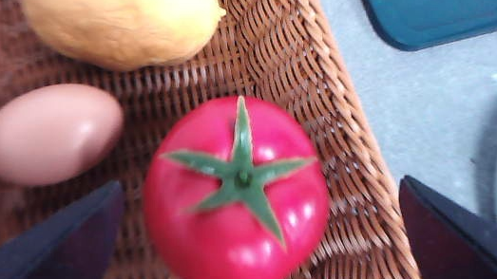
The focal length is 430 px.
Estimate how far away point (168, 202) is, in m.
0.163
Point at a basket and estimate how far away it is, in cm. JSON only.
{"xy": [271, 50], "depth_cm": 24.2}
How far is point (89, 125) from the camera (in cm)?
19.7
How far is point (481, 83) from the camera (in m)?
0.302
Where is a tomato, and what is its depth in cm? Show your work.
Location: (238, 200)
Edges: (167, 265), (302, 130)
Span in pixels = sqrt((302 - 167)^2 + (265 - 130)^2) = 191 px
Actual span: about 7.6 cm
Distance = focal length * actual span / span in pixels = 430 * 7.6 / 191 = 17.1 cm
